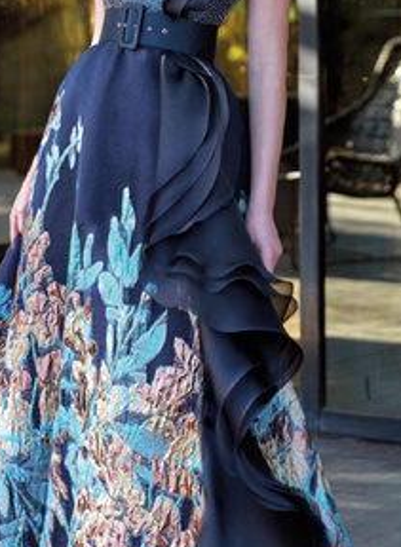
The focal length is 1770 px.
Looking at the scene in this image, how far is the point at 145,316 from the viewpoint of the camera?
2719 millimetres

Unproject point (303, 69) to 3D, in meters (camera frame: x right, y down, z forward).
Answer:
(0.32, -0.65, 5.64)

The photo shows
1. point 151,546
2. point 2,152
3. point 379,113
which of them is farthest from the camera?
point 2,152

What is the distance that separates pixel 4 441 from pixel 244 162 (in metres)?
0.59

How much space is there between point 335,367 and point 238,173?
295 cm

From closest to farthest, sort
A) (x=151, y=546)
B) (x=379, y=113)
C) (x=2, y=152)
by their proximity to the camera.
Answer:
(x=151, y=546)
(x=379, y=113)
(x=2, y=152)

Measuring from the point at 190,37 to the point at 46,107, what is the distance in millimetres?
3810

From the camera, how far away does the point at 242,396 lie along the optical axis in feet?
8.79

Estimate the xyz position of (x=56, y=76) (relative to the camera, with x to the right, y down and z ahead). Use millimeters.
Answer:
(-536, -730, 6557)

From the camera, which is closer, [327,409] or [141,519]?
[141,519]

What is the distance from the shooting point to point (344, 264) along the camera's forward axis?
5655 millimetres

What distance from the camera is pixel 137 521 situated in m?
2.69

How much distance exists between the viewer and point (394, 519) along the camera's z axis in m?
4.51

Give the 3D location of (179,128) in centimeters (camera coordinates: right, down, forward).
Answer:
(-3, -22, 274)

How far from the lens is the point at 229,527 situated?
2.69 m

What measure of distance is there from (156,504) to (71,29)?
4035 mm

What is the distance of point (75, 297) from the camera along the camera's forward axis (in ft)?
9.11

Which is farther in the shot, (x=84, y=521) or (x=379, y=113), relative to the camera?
(x=379, y=113)

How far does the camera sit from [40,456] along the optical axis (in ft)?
9.27

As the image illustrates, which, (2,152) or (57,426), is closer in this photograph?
(57,426)

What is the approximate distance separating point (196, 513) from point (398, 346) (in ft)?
9.81

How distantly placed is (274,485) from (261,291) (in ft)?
0.97

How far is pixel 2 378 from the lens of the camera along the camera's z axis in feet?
9.68
